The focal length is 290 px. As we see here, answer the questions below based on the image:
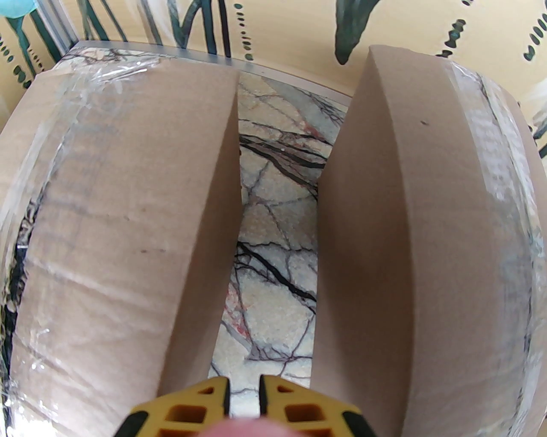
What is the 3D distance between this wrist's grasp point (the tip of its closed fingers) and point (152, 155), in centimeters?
8.0

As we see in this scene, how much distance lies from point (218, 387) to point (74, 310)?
0.170ft

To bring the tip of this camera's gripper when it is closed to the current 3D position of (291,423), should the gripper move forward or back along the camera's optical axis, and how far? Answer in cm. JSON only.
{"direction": "back", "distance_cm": 3.4}

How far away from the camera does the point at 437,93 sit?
10.0cm

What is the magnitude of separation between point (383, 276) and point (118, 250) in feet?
0.33

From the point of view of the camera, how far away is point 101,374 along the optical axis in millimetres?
71

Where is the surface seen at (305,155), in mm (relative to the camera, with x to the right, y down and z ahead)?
(60, -67, 282)

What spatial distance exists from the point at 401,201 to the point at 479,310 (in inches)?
2.10

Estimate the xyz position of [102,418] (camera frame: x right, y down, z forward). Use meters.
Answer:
(-0.047, 0.065, 0.066)

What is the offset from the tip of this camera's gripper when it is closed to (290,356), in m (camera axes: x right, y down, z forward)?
(0.036, 0.066, 0.132)

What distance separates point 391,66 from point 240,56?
0.946 ft

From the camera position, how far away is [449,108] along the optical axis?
0.318 ft

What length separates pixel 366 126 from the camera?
13.2 cm

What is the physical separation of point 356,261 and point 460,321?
0.07m

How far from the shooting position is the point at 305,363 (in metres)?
0.22

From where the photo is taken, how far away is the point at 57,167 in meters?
0.09

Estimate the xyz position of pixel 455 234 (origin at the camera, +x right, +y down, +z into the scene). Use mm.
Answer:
(76, 5, 82)

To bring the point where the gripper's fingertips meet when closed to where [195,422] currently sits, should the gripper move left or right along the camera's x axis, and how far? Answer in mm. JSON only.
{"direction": "left", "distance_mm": 17}

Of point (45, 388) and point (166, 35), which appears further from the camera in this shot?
point (166, 35)

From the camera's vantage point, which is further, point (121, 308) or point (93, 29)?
point (93, 29)

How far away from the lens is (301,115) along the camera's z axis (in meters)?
0.30

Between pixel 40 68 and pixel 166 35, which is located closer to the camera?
pixel 166 35

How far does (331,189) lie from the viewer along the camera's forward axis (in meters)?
0.21

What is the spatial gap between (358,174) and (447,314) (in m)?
0.09

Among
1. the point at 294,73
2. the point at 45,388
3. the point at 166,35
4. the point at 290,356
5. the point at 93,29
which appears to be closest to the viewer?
the point at 45,388

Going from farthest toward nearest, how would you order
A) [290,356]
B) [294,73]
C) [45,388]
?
[294,73] → [290,356] → [45,388]

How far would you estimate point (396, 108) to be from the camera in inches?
4.02
